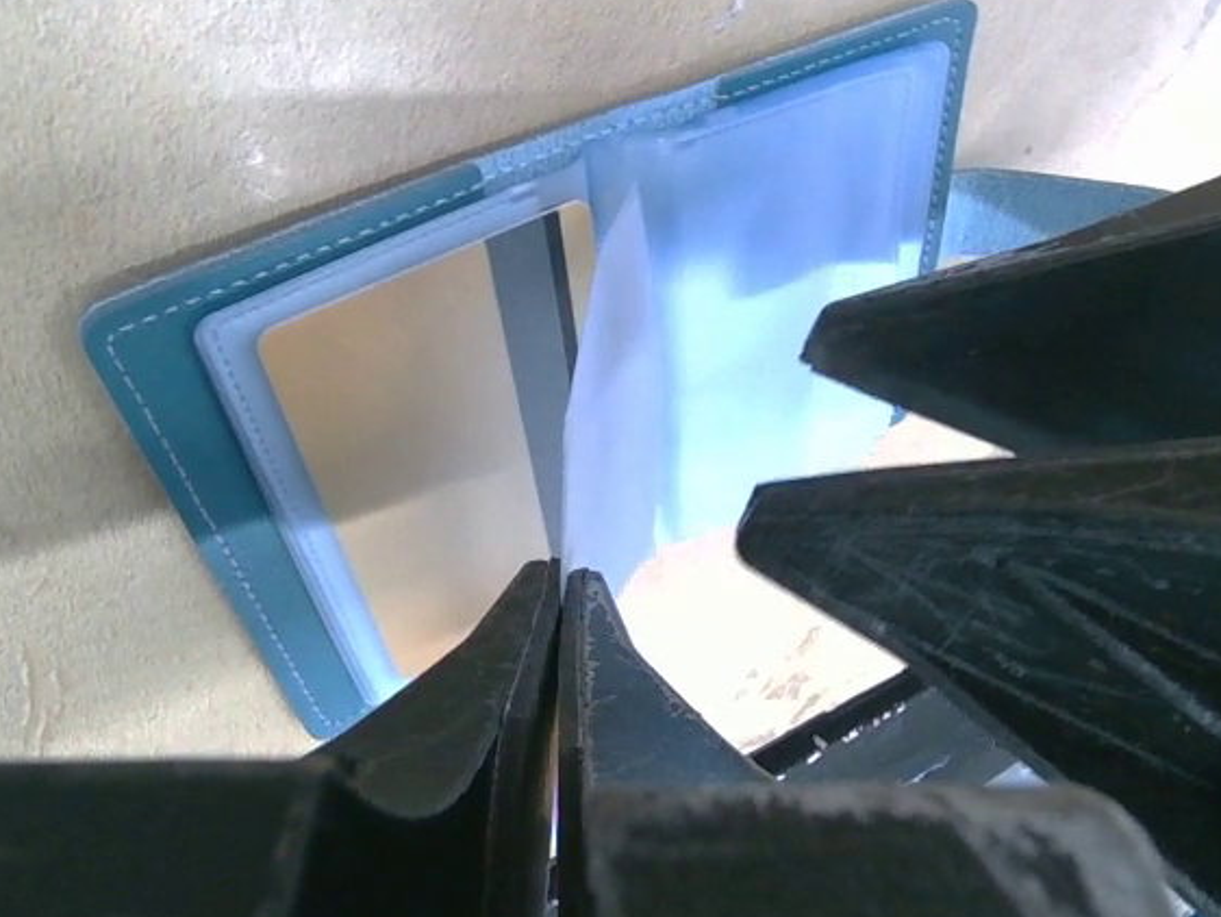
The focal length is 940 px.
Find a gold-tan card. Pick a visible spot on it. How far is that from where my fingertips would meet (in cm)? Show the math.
Where the fingertips would meet: at (563, 583), depth: about 14.8 cm
Gold-tan card: at (385, 366), depth: about 14.9 cm
Forward = object depth - fingertip depth = 14.9 - 14.8 = 0.1 cm
Right of the fingertips: about -2.9 cm
Down from the fingertips: about -3.4 cm
Total distance = sqrt(forward^2 + right^2 + down^2) = sqrt(0.1^2 + (-2.9)^2 + (-3.4)^2) = 4.5 cm
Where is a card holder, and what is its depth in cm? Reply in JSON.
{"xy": [757, 181], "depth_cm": 16.4}
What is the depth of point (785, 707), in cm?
31.3
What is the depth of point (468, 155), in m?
0.138
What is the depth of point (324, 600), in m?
0.168
